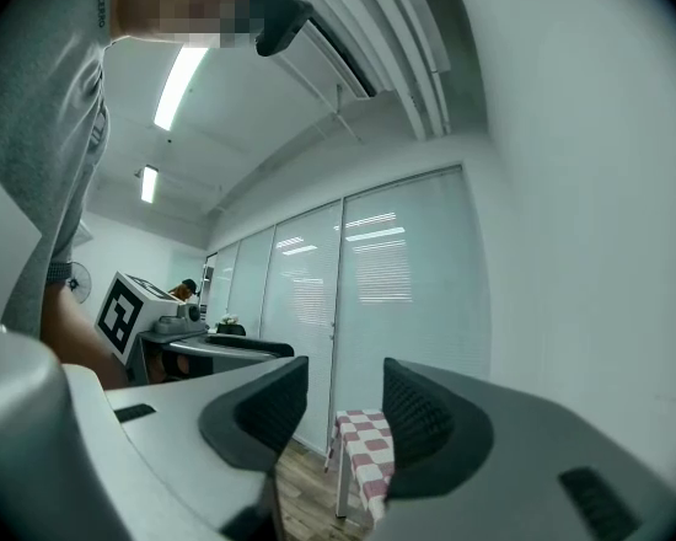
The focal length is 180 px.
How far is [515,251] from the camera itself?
2.615 feet

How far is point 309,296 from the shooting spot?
5.512 feet

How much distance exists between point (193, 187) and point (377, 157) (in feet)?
11.492

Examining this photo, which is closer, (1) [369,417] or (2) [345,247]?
(1) [369,417]

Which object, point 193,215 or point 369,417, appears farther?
point 193,215

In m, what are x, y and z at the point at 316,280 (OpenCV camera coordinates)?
(-0.194, 0.094, 1.672)

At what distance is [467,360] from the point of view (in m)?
0.851

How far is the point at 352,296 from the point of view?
1.417 m

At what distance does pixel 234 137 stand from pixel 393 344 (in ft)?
9.859

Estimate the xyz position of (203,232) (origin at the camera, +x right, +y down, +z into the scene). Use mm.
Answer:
(-3276, -905, 3960)

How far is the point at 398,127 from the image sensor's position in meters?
1.506

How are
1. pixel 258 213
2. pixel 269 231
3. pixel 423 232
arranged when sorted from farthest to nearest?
pixel 258 213, pixel 269 231, pixel 423 232

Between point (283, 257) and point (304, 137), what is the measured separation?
1681 mm

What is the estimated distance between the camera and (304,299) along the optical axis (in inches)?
67.26

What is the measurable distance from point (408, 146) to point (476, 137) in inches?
22.49

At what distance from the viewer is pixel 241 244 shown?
2.870 metres

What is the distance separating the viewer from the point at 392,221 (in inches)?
53.64

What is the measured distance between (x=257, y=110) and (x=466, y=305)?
2.760 meters

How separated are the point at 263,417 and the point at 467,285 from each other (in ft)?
3.907

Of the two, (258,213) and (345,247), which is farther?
(258,213)

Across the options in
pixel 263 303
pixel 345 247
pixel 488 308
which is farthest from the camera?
pixel 263 303

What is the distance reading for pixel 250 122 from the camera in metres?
1.825

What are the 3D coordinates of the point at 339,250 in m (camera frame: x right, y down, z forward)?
(0.016, -0.175, 1.595)
